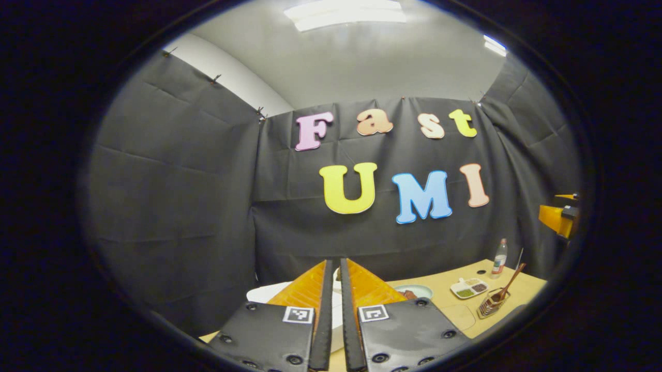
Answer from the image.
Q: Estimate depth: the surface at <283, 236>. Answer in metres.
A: Close to 0.97 m.
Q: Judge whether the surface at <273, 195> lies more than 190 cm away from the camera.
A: no
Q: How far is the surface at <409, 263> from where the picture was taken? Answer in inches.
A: Its depth is about 31 in.
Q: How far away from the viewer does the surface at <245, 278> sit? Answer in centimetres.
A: Looks like 85 cm.
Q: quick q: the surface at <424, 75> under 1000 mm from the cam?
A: no
